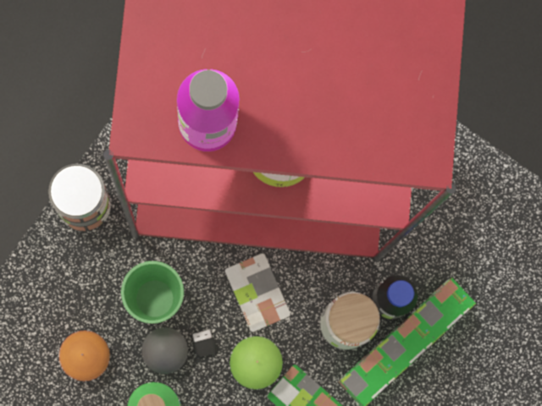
How long would a straight line from the cup at x=152, y=292 to pixel x=116, y=91 be? Pixel x=116, y=91 lies at a distance from the cup at x=152, y=292 of about 0.57 meters.
Q: distance between the ball at x=164, y=350 and pixel x=323, y=129? The ball at x=164, y=350 and pixel x=323, y=129 sit about 0.56 meters from each other.
Work out how far the ball at x=164, y=350 is from the camera's viewpoint. In this image, the depth of the ball at x=164, y=350 is roughly 1.78 meters.
Could you figure out which of the cup at x=152, y=292 and pixel x=116, y=91 is farther away? Between the cup at x=152, y=292 and pixel x=116, y=91, the one lying at greater depth is the cup at x=152, y=292.
Assess if the jar at x=350, y=320 is at a larger distance from the camera than pixel x=323, y=129. Answer yes or no. yes
